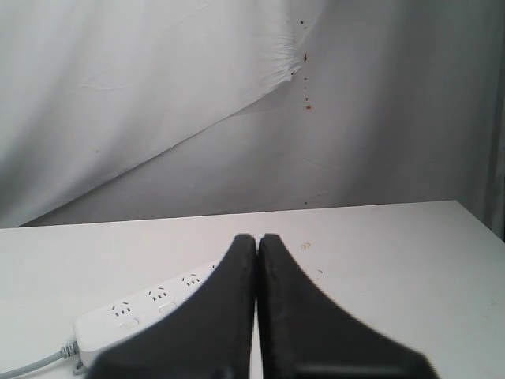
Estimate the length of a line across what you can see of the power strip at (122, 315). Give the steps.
Real size ≈ 15.4 cm
Edges: (78, 345), (194, 269)
Apparent size = √((194 − 78)² + (345 − 269)²) = 139 px
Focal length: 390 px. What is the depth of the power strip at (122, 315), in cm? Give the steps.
Distance from the camera = focal length × real size ÷ apparent size = 390 × 15.4 ÷ 139 = 43.2 cm
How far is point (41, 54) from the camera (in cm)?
86.7
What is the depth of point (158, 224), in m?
0.715
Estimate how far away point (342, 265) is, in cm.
53.8
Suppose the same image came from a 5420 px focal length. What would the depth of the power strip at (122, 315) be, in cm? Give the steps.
Distance from the camera = focal length × real size ÷ apparent size = 5420 × 15.4 ÷ 139 = 600.5 cm
